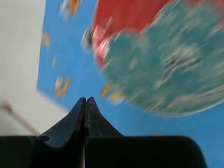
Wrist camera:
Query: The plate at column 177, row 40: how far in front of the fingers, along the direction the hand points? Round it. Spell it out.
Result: four inches
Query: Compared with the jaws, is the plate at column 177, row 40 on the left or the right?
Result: right
